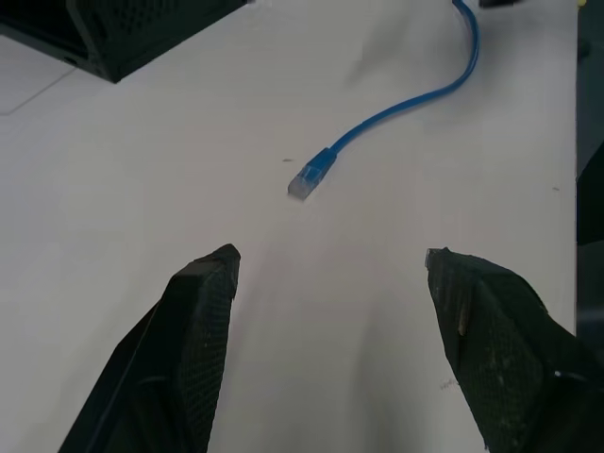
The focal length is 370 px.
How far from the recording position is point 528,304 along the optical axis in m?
0.068

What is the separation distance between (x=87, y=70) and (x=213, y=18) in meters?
0.128

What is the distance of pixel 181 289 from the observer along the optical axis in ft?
0.245

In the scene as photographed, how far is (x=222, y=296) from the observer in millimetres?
88

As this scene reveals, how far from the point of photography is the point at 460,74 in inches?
10.89

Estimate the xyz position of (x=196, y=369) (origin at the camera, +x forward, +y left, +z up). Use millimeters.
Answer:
(68, 19, -26)

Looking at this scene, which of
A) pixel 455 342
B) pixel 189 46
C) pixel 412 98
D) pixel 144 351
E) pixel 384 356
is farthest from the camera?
pixel 189 46

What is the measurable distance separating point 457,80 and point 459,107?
0.098 feet

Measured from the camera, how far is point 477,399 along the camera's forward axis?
7.5 centimetres

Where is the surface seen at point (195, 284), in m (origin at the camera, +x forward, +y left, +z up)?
(0.076, 0.022, -0.012)

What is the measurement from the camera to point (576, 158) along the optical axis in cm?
22.6

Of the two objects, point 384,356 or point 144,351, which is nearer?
point 144,351

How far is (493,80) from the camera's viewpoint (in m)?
0.271

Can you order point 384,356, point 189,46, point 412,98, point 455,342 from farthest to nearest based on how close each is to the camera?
point 189,46 > point 412,98 > point 384,356 > point 455,342

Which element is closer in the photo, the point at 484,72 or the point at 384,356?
the point at 384,356

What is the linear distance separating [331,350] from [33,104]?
11.86 inches

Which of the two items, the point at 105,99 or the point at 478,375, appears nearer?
the point at 478,375

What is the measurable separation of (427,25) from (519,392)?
343 millimetres

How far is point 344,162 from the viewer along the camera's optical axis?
0.743ft

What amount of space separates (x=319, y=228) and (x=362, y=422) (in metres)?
0.096

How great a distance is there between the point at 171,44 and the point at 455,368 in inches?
13.79

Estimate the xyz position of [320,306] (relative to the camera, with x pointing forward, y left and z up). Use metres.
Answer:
(0.168, -0.008, -0.035)

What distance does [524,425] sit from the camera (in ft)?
0.201
